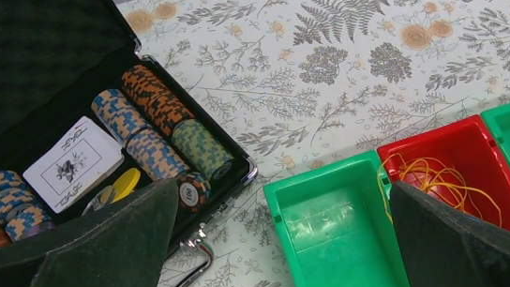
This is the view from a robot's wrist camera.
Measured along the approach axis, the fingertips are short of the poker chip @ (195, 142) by 0.178 meters.
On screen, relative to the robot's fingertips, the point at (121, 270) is lower.
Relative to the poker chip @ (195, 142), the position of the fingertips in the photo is lower.
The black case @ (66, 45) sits 0.366 meters from the gripper's fingertips.
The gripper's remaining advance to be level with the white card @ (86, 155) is 0.172 meters.
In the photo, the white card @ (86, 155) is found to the left of the gripper.
